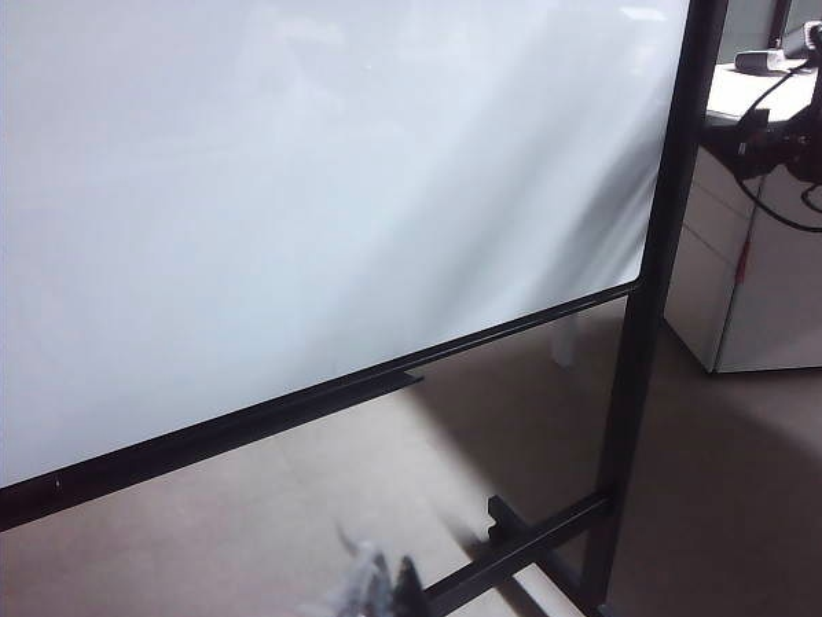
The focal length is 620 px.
> Please find the distance between the blank whiteboard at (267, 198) and the gripper's fingertips.
roughly 37.5 centimeters
